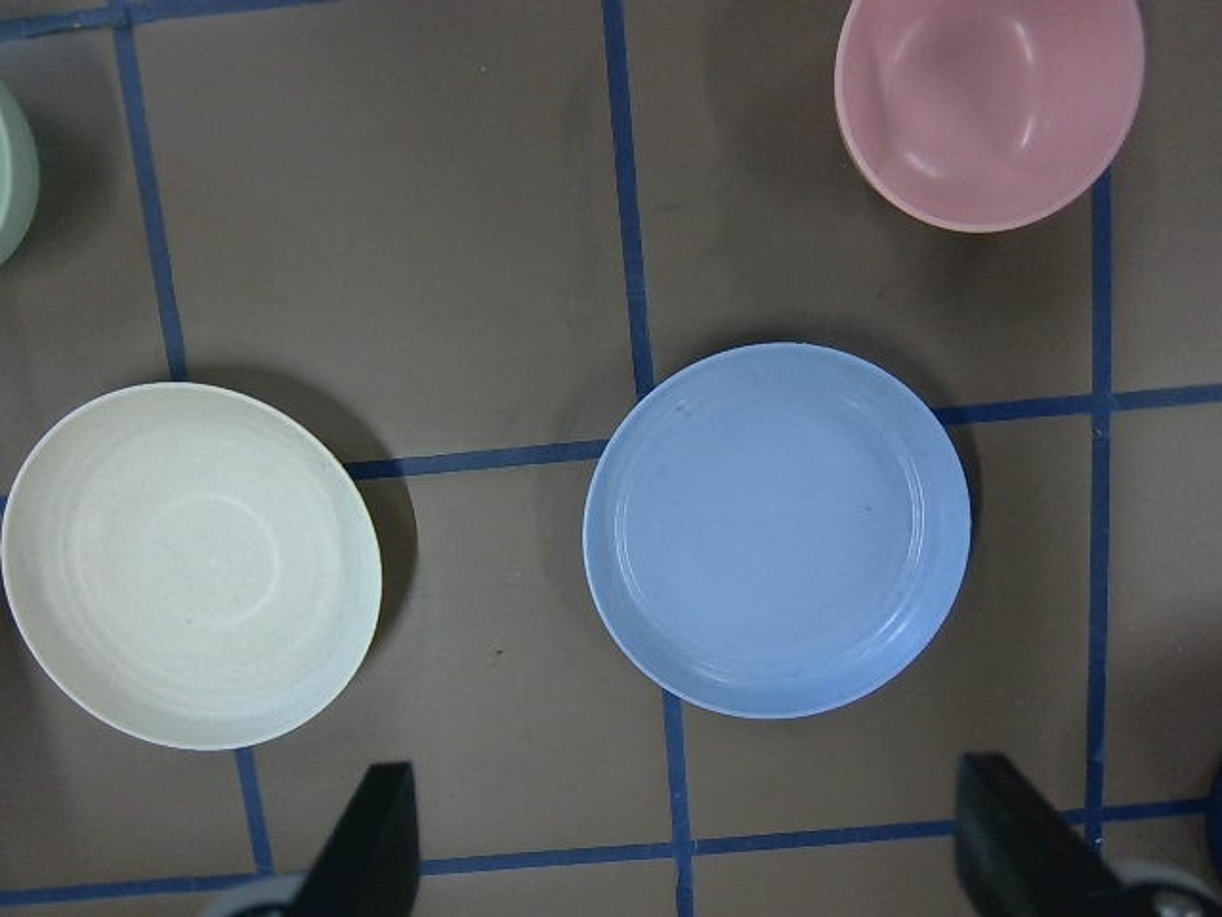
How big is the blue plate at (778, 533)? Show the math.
Actual span ≈ 20.1 cm
Opposite edges: (585, 531), (969, 531)
Apparent span = 969 − 585 = 384 px
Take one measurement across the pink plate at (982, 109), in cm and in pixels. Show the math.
Actual span ≈ 13.2 cm
Opposite edges: (839, 115), (1133, 115)
Apparent span = 1133 − 839 = 294 px
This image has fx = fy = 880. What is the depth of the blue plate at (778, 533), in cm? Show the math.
Depth = focal length × actual span / apparent span = 880 × 20.1 / 384 = 46.1 cm
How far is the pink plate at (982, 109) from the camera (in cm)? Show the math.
Depth = focal length × actual span / apparent span = 880 × 13.2 / 294 = 39.5 cm
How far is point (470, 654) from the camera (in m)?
0.50
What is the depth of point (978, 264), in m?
0.46
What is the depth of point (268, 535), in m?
0.48
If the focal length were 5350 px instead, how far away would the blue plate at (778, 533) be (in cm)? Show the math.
Depth = focal length × actual span / apparent span = 5350 × 20.1 / 384 = 280.0 cm
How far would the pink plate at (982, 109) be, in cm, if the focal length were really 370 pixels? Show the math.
Depth = focal length × actual span / apparent span = 370 × 13.2 / 294 = 16.6 cm
